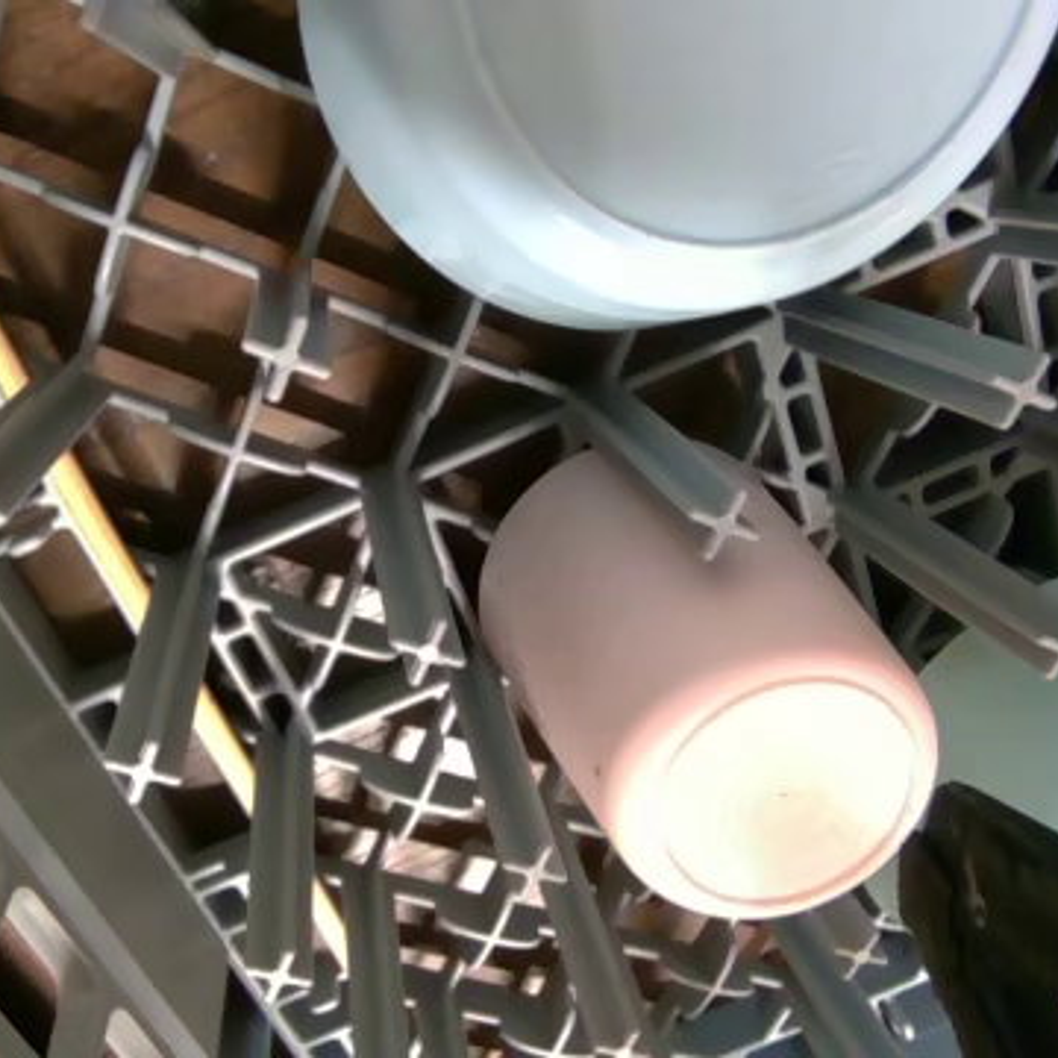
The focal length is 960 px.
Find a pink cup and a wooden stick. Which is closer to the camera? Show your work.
Pink cup: at (718, 692), depth: about 14.9 cm
Wooden stick: at (119, 571), depth: about 22.6 cm
Depths: 14.9 < 22.6
Answer: pink cup
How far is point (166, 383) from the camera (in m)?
0.231
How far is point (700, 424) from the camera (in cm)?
24.1
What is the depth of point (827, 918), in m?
0.195
